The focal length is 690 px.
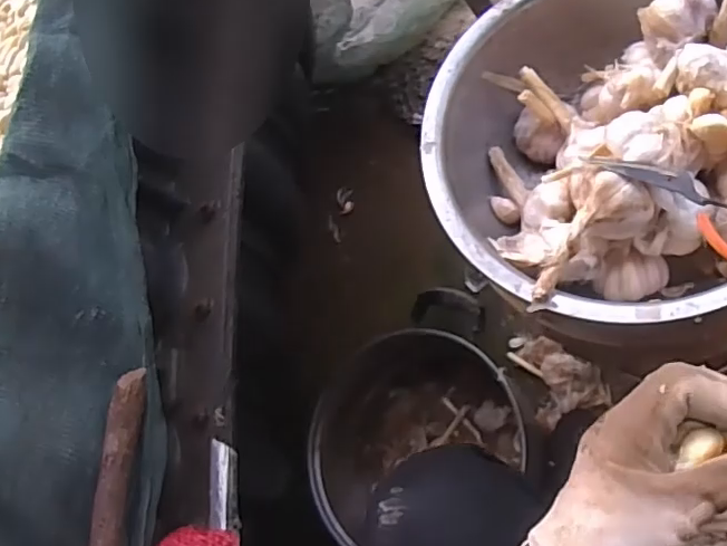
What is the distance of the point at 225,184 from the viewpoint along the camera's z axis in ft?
1.861

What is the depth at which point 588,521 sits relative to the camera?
271 mm

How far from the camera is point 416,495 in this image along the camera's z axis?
41.3 cm

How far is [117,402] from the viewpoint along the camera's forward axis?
450mm

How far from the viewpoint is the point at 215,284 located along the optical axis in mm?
539

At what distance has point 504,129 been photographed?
1.931 ft

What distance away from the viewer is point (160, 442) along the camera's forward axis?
47.3 cm

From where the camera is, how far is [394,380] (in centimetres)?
90.3

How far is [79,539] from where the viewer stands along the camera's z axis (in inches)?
16.47
